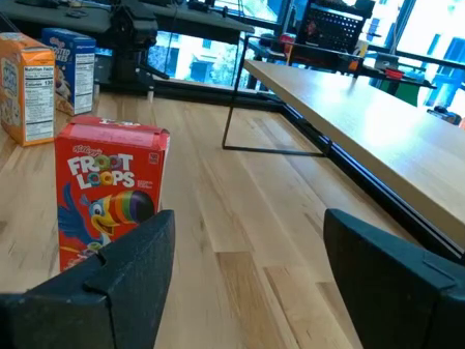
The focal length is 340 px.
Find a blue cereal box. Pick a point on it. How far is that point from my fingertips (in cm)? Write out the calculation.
Where the fingertips would meet: pixel (254, 221), depth: about 10.9 cm
Blue cereal box: pixel (74, 46), depth: about 50.0 cm
Forward = object depth - fingertip depth = 50.0 - 10.9 = 39.1 cm
Right of the fingertips: about -23.3 cm
Down from the fingertips: about -19.6 cm
Straight-line distance = sqrt(forward^2 + right^2 + down^2) = sqrt(39.1^2 + (-23.3)^2 + (-19.6)^2) = 49.6 cm
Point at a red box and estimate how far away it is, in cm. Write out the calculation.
Location: (110, 153)
Opposite edges: (57, 193), (160, 193)
Apparent size = 160 - 57 = 103 px
Physical size: about 7.2 cm
Depth = focal length * physical size / apparent size = 340 * 7.2 / 103 = 23.8 cm
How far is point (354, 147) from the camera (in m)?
0.254
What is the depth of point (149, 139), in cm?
23.3
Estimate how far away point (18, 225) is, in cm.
30.7
